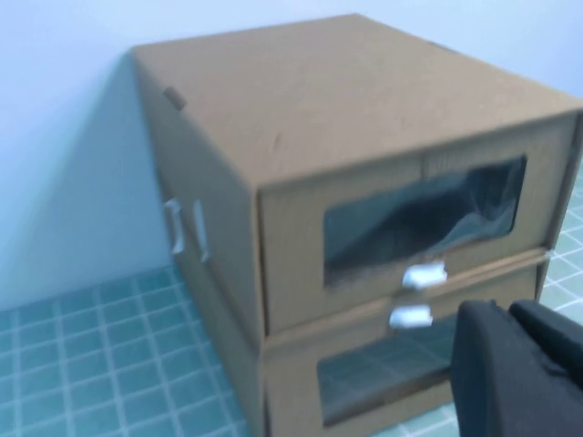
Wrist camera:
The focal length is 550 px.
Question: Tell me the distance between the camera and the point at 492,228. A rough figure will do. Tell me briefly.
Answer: The camera is 0.46 m from the point at 492,228.

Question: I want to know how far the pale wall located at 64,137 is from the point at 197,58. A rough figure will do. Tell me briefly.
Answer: ~0.18 m

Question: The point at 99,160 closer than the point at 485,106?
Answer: no

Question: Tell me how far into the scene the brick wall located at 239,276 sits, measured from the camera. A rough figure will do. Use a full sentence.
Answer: I can't tell, because I don't see any brick wall.

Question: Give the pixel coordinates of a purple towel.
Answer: I can't answer that: there isn't a purple towel in the photo.

